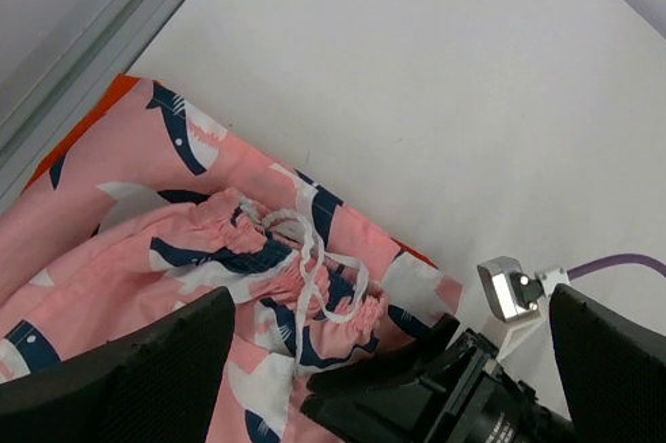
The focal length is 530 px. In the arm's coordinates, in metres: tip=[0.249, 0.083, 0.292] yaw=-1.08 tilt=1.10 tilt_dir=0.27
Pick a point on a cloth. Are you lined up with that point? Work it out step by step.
Cloth: at (160, 210)
Where the gripper would land if it went straight down: (260, 312)
Error right in the image ≈ -0.061 m
Error up in the image ≈ 0.061 m
Image right, in the arm's axes = (cos(yaw), sin(yaw)) = (cos(-1.08), sin(-1.08)) = (0.471, -0.882)
Image up, in the arm's axes = (-sin(yaw), cos(yaw)) = (0.882, 0.471)
Move = error right × image right + error up × image up = -0.061 × (0.471, -0.882) + 0.061 × (0.882, 0.471) = (0.025, 0.083) m
New position = tip + move = (0.249, 0.083) + (0.025, 0.083) = (0.274, 0.166) m
Length of the move = √(0.025² + 0.083²) = 0.087 m
Lined up (within 0.02 m)? 0.087 ≥ 0.02, so no
